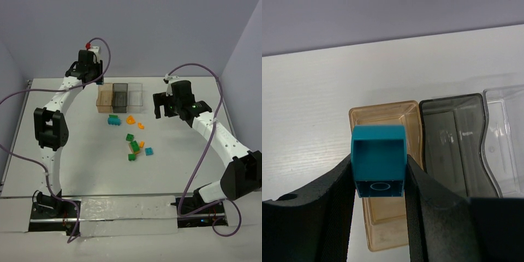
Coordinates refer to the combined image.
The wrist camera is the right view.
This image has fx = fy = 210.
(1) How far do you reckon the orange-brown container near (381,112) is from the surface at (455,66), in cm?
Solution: 15.0 cm
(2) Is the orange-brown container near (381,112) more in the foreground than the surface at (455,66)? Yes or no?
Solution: yes
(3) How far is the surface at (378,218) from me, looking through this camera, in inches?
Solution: 11.7 in
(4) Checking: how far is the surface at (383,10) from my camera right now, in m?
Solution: 0.248 m
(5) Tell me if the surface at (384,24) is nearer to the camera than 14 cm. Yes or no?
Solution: no
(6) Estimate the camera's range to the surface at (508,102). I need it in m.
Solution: 0.335 m
